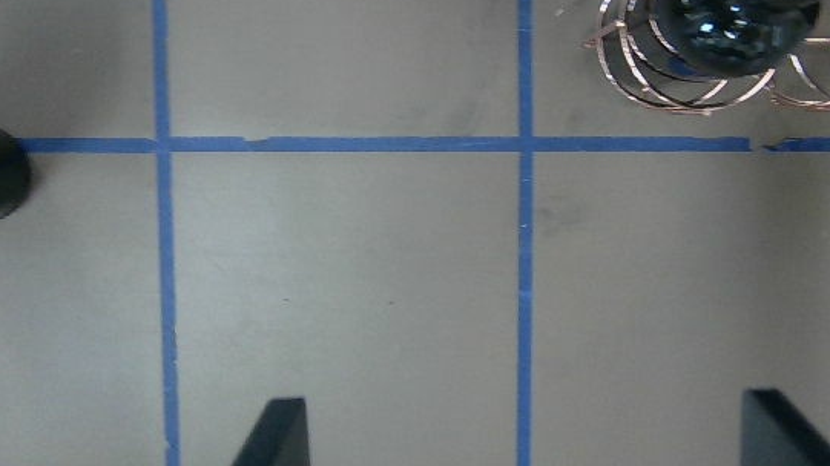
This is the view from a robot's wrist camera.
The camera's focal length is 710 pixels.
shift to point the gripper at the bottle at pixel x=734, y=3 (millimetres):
right: 99 / up: 106
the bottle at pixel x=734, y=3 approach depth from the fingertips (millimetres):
147
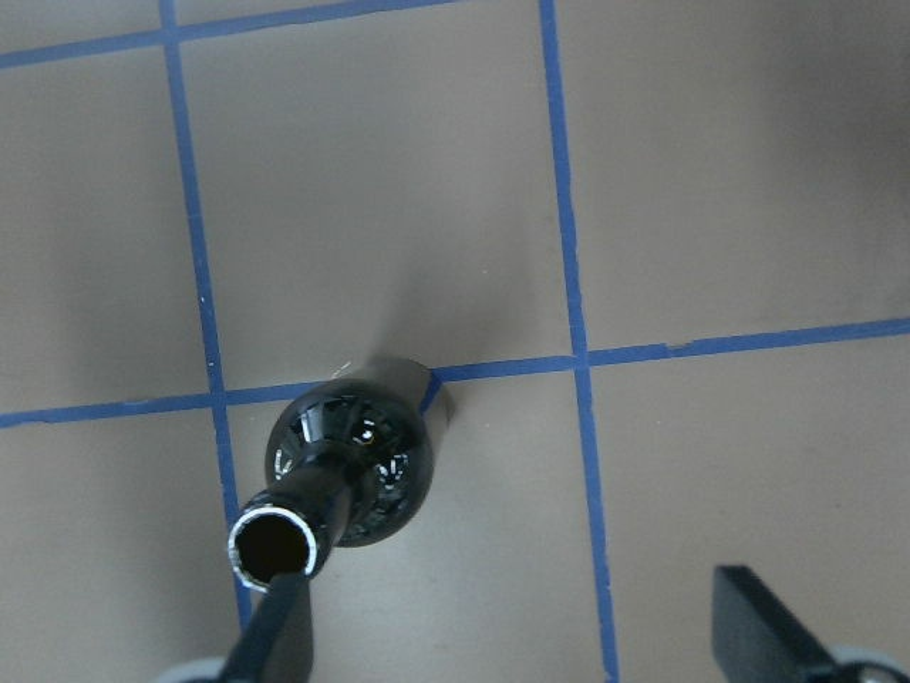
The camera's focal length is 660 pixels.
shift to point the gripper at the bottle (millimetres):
left: 54 / up: 9
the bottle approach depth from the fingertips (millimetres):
91
